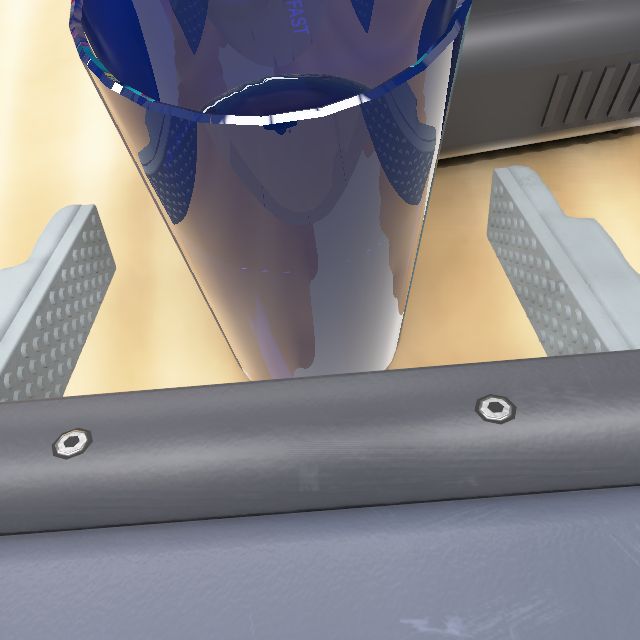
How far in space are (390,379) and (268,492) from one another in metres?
0.022

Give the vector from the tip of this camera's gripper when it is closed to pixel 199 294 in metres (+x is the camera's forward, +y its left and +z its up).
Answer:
(0.055, 0.037, -0.017)

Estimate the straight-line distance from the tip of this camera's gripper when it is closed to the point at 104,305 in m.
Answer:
0.092

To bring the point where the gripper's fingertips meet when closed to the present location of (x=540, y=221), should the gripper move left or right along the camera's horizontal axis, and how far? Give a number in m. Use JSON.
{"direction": "right", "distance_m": 0.053}

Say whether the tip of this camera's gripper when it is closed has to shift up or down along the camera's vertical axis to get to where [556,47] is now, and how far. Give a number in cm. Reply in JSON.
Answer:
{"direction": "up", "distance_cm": 5.9}

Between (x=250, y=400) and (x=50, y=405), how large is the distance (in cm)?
2.6

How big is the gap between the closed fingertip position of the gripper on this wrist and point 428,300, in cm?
6.8

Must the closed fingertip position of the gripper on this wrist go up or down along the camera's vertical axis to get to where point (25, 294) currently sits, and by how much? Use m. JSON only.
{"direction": "down", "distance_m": 0.021}

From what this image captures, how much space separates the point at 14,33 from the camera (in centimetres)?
29.7

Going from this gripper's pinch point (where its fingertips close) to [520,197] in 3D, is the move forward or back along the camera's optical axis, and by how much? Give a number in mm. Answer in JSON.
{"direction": "back", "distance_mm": 21}

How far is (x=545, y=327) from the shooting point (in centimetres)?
12.6

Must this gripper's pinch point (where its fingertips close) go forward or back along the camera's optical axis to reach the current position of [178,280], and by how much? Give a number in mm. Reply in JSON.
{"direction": "forward", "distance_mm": 58}

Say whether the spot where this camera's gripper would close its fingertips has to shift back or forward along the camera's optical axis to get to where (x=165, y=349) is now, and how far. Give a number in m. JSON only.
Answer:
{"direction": "forward", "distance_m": 0.045}

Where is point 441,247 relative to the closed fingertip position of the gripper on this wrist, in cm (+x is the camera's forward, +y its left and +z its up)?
(5.9, -5.0, 0.0)

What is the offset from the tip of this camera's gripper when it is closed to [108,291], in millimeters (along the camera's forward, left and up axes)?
(58, 70, -16)

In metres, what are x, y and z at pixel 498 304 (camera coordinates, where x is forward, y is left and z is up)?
(0.208, -0.061, 0.005)

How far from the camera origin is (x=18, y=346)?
112 millimetres

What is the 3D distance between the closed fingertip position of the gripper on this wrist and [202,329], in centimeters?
6.6

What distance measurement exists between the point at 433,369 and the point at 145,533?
0.039 meters

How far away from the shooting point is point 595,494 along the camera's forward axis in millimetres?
62
